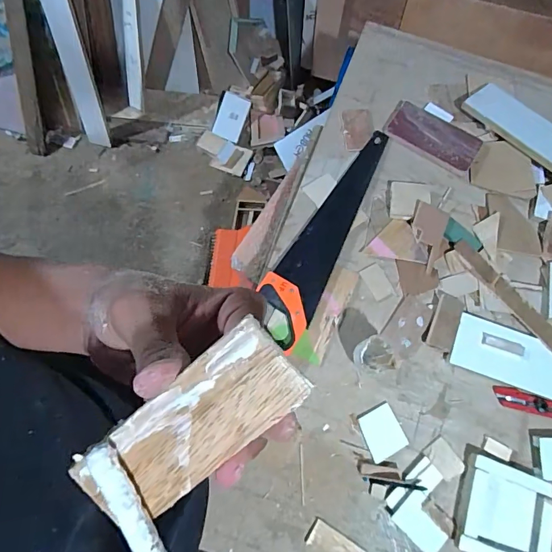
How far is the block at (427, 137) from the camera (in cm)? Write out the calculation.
Edge pixels: (391, 114), (475, 158)
Real size ~ 20.3 cm
Size in the image = sqrt((475 - 391)**2 + (158 - 114)**2) = 95 px
Focal length ~ 410 px
Depth = focal length * real size / size in the image = 410 * 20.3 / 95 = 87.6 cm
